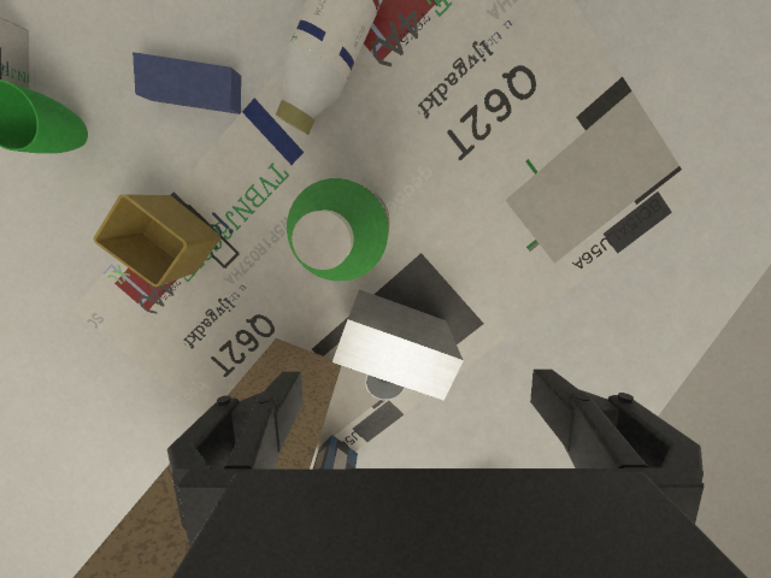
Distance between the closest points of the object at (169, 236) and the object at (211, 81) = 8.2 cm
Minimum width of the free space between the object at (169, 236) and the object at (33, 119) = 7.5 cm
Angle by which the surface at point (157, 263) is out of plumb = 0 deg
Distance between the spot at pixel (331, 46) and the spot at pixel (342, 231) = 17.1 cm
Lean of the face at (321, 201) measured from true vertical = 33 deg
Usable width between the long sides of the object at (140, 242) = 4.9 cm
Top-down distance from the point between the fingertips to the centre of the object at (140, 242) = 23.1 cm
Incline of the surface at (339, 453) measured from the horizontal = 90 deg
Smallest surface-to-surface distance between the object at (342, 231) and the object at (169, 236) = 10.6 cm
